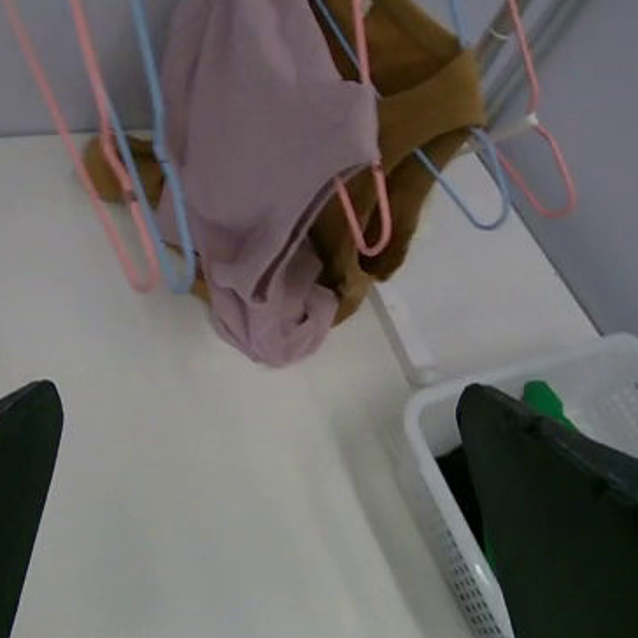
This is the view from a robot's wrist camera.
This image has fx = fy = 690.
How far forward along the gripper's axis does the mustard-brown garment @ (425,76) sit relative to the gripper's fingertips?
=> 344mm
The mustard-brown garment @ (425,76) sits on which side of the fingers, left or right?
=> right
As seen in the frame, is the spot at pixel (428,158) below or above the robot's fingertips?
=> above
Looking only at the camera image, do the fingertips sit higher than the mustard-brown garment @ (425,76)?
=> no
